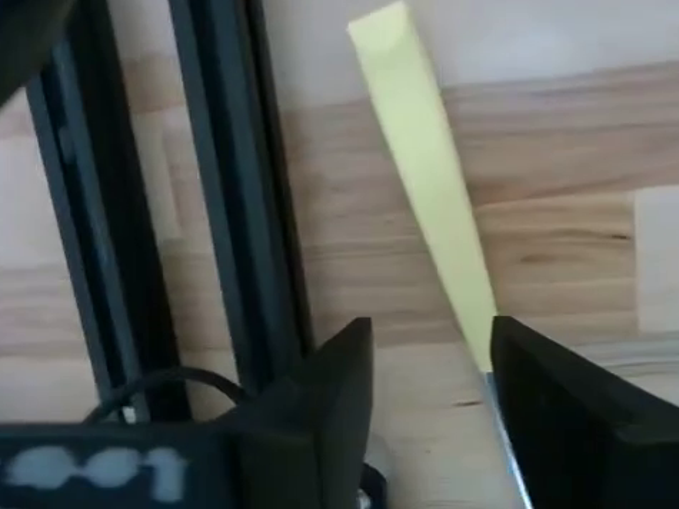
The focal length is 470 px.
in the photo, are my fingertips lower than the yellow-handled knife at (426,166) Yes.
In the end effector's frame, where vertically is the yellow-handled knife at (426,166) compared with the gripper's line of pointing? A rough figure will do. 3 cm up.
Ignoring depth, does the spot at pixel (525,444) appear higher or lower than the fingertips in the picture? Lower.
